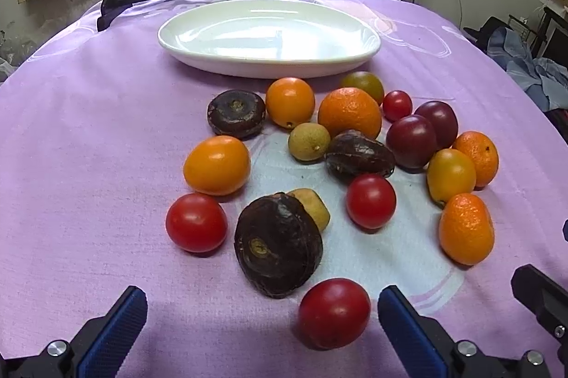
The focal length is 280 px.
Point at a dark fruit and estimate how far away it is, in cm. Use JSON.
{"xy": [438, 112], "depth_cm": 17.9}
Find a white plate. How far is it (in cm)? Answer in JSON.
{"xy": [274, 38], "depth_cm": 30.2}
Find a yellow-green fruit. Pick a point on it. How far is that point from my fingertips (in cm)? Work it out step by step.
Where the fingertips would meet: pixel (261, 284), depth ≈ 13.1 cm
Yellow-green fruit: pixel (307, 139), depth ≈ 17.3 cm
Forward = object depth − fingertip depth = 17.3 − 13.1 = 4.2 cm
Right of the fingertips ≈ 2.9 cm
Down from the fingertips ≈ -8.0 cm
Straight-line distance = √(forward² + right² + down²) = √(4.2² + 2.9² + (-8.0)²) = 9.5 cm
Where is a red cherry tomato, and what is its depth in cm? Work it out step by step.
Position in the image: (195, 218)
Edge pixels: (165, 223), (226, 223)
Size in the image = 226 − 165 = 61 px
Actual size ≈ 3.0 cm
Depth = focal length × actual size / size in the image = 280 × 3.0 / 61 = 13.8 cm
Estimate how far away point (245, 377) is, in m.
0.111
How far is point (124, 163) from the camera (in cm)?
18.2
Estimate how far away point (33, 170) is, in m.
0.177
